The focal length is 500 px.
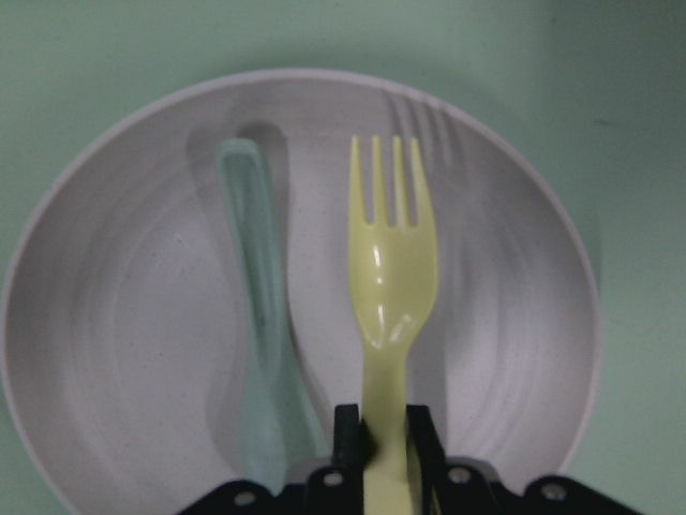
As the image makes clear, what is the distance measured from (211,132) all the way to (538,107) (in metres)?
0.109

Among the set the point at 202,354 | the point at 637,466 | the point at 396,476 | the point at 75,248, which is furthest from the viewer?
the point at 637,466

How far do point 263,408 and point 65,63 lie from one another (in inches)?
5.41

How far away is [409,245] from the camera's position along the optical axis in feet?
0.519

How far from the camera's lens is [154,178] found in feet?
0.536

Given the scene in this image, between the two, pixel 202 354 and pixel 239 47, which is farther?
pixel 202 354

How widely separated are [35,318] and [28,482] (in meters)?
0.081

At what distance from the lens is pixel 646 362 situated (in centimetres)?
19.6

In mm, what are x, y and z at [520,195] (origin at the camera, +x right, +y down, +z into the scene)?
(61, -22, 171)

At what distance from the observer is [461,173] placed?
0.553ft

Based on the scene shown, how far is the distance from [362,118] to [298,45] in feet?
0.103

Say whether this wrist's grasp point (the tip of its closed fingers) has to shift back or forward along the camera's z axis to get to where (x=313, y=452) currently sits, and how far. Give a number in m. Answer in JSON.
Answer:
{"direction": "forward", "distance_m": 0.039}

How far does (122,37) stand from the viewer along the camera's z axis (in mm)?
157

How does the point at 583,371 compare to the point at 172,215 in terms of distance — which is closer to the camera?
the point at 172,215

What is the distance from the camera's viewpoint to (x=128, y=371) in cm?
18.8

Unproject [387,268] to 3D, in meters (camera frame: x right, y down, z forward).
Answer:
(0.013, 0.003, 0.156)

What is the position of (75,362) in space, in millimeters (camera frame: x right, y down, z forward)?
(-98, 38, 181)

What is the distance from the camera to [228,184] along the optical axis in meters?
0.163

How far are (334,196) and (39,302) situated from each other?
0.348 ft

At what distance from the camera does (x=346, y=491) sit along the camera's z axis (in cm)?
10.9

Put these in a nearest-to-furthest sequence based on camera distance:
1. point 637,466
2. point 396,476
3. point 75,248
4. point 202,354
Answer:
point 396,476 < point 75,248 < point 202,354 < point 637,466

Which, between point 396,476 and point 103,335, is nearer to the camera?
point 396,476

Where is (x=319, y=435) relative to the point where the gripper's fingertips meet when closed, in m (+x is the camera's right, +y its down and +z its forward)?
(-0.022, 0.012, 0.037)

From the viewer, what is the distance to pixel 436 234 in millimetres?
177

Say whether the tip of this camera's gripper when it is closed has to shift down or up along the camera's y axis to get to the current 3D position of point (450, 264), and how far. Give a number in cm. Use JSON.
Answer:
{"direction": "up", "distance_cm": 5.6}

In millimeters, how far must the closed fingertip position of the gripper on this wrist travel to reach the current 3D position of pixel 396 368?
25
